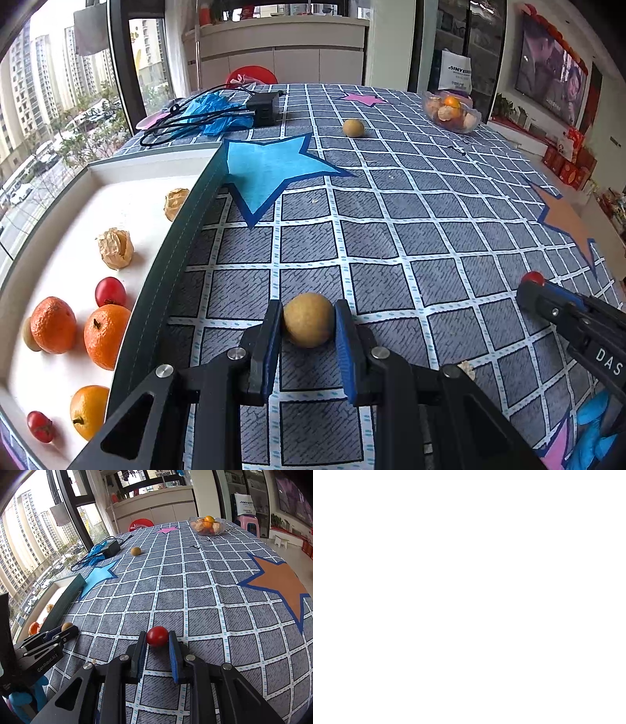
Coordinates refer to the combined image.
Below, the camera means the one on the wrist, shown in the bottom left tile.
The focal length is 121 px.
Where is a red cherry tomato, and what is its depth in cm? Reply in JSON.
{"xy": [157, 636], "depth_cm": 11.0}
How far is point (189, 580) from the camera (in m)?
0.18
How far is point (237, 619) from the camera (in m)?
0.12
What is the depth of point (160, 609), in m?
0.16
